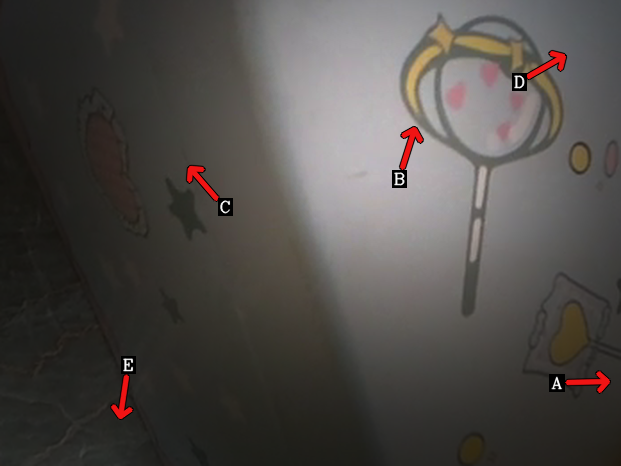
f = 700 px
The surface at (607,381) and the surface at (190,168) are 5.5 cm apart.
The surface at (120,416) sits 12.7 cm from the camera.
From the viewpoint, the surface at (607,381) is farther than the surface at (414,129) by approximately 2.8 cm.
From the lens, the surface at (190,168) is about 6.1 cm away.
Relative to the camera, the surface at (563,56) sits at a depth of 6.3 cm.
